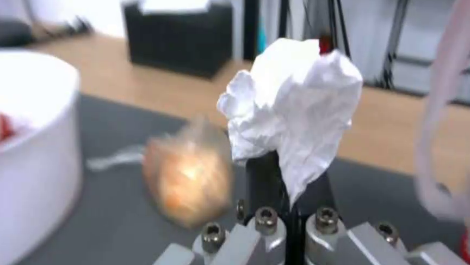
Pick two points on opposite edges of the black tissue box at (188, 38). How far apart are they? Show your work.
Real size: about 21.9 cm
Endpoints: (127, 35), (232, 41)
Size in the image = sqrt((232 - 127)^2 + (41 - 35)^2) = 105 px
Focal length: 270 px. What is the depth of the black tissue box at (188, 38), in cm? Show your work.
Distance = focal length * real size / size in the image = 270 * 21.9 / 105 = 56.3 cm
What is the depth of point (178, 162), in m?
0.263
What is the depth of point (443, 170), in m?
0.372
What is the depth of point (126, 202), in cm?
29.6
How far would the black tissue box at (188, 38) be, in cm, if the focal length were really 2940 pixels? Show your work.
Distance = focal length * real size / size in the image = 2940 * 21.9 / 105 = 613.2 cm
